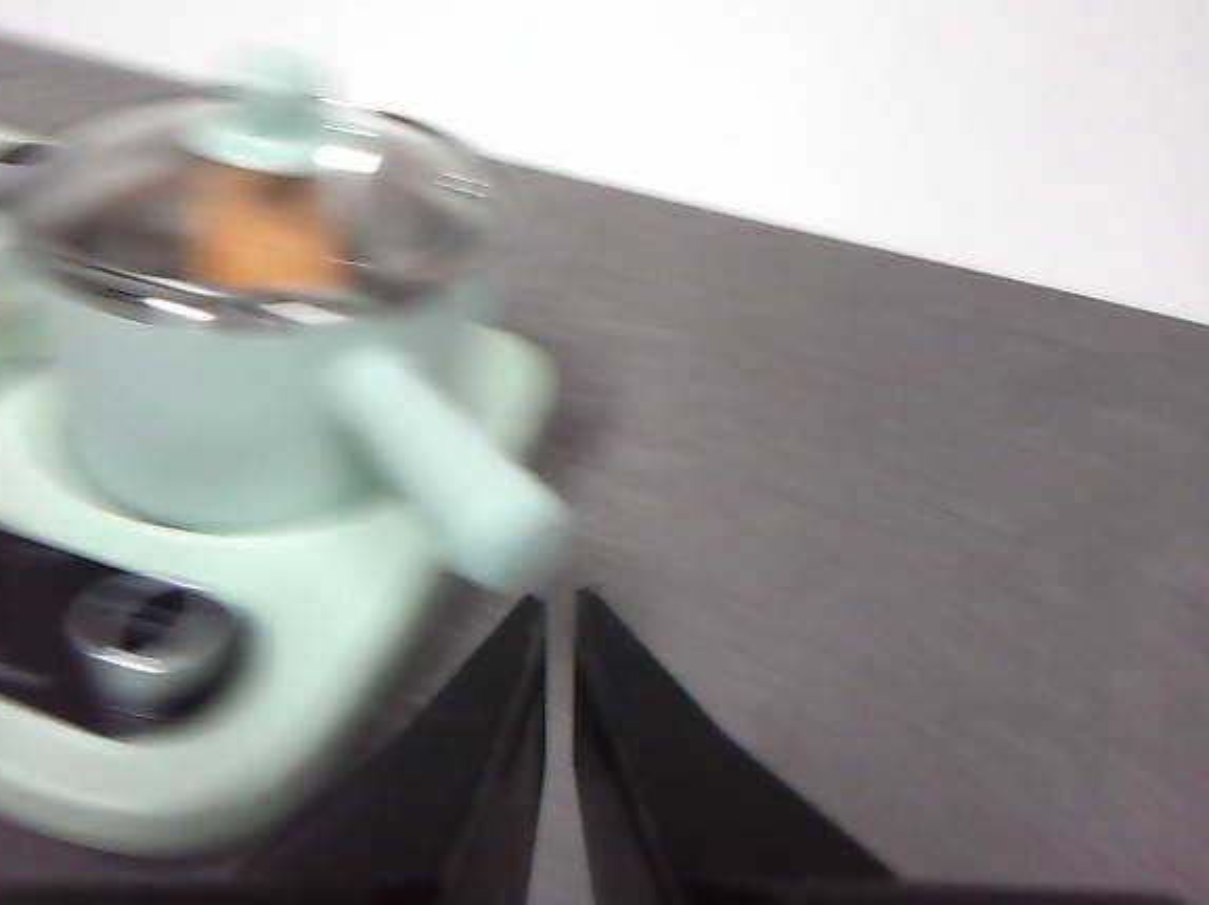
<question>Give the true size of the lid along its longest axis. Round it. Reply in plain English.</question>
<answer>Measured along its longest side, the lid is about 0.15 m.</answer>
